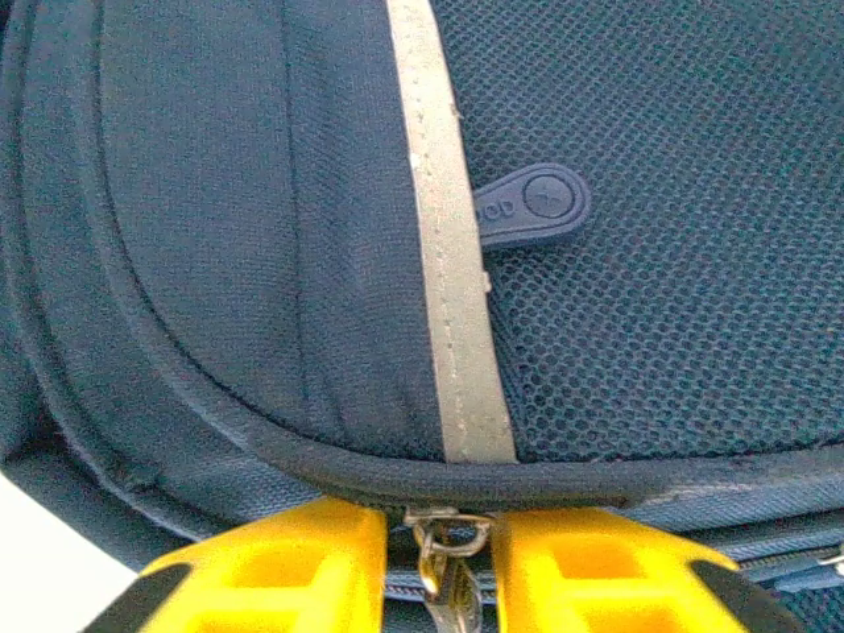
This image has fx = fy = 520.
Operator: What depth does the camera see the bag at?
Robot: 10 centimetres.
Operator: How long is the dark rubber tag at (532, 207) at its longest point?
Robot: 2 centimetres.
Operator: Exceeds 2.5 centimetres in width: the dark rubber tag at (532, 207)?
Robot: No.
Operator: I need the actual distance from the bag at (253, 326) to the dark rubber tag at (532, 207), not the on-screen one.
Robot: 6 centimetres.
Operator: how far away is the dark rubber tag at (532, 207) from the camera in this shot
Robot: 9 centimetres.
